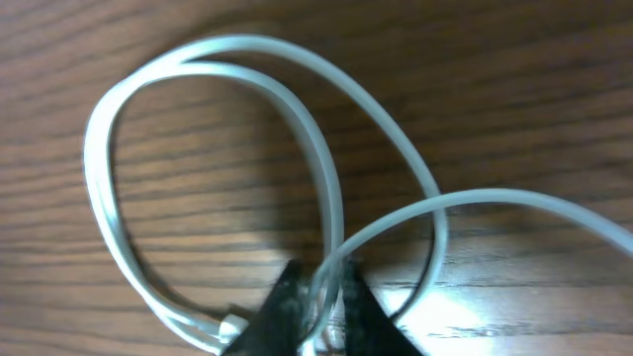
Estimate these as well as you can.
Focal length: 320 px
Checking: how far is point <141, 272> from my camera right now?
0.122 meters
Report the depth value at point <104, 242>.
0.122 meters
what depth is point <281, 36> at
0.085 meters
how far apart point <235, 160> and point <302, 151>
0.022 meters
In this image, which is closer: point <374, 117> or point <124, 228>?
point <374, 117>
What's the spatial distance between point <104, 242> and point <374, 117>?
0.111 meters
